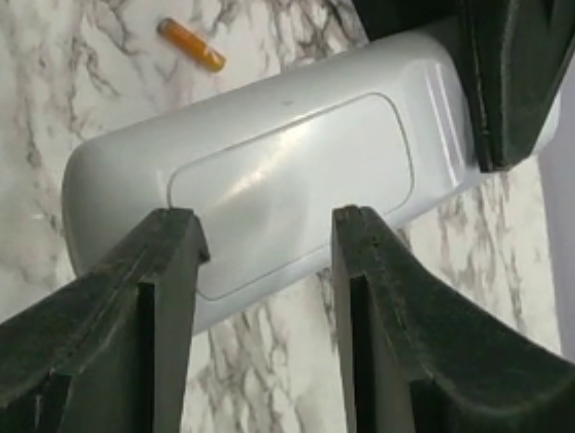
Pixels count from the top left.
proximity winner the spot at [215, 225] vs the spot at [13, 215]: the spot at [215, 225]
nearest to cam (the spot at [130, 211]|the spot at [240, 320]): the spot at [130, 211]
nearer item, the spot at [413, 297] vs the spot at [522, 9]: the spot at [413, 297]
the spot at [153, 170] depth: 6.0 inches
